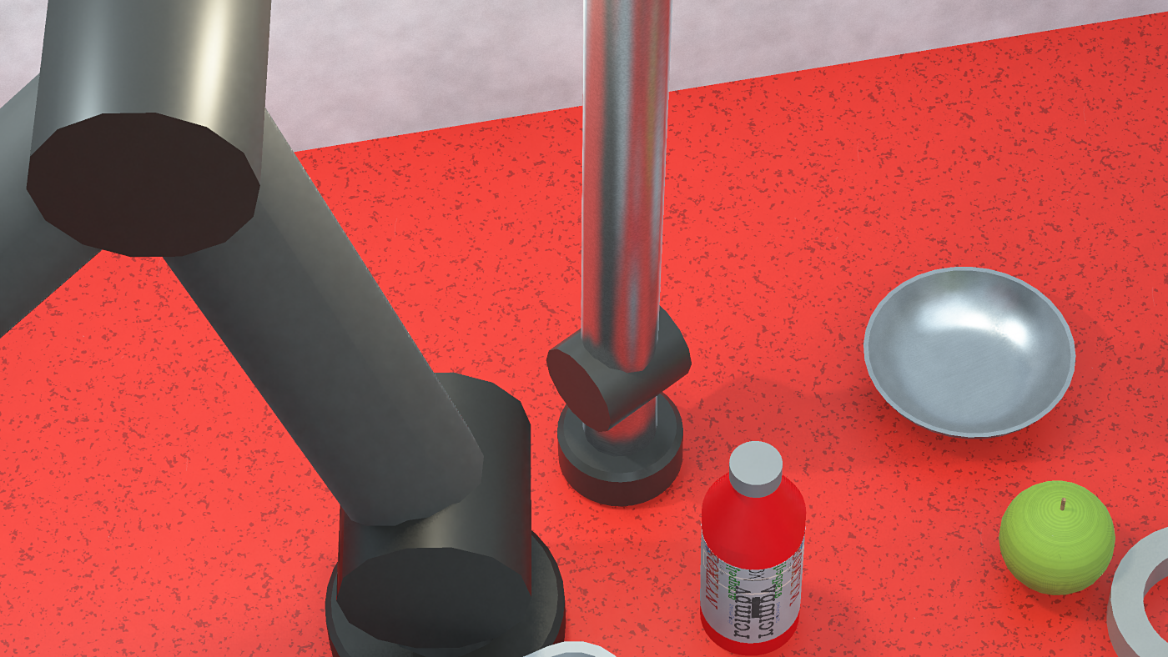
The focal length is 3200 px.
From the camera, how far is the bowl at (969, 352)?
About 2.0 meters from the camera.
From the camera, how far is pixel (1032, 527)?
About 1.9 meters from the camera.
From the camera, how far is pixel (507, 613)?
About 1.8 meters from the camera.
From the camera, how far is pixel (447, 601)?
About 1.8 meters from the camera.
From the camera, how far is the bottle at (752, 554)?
About 1.8 meters from the camera.
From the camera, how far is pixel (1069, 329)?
About 2.0 meters from the camera.
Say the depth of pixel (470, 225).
Roughly 2.1 meters.
